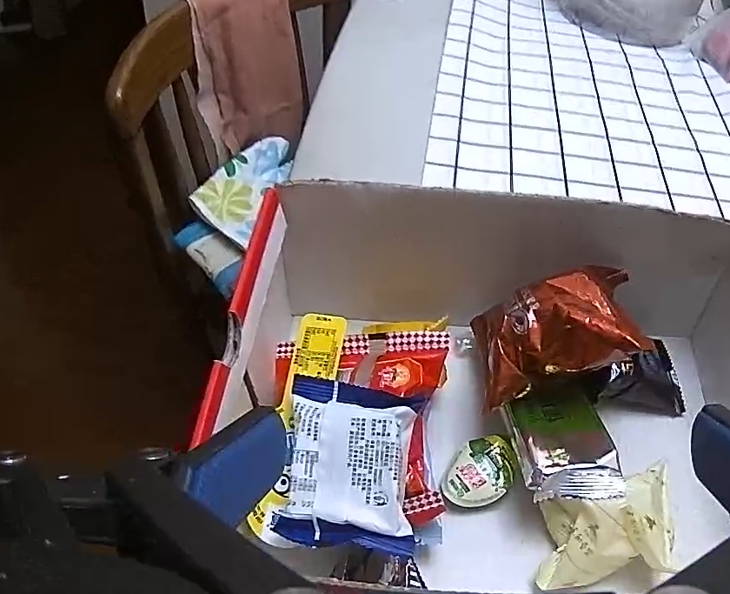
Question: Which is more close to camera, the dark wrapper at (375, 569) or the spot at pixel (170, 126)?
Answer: The dark wrapper at (375, 569).

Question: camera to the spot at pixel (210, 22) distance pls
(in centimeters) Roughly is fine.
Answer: 74cm.

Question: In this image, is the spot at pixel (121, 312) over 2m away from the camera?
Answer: No.

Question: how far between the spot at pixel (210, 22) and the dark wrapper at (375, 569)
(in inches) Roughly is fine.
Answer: 27in.

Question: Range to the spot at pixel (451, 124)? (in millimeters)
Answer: 573mm.

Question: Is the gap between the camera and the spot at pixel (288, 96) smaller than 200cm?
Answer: Yes.

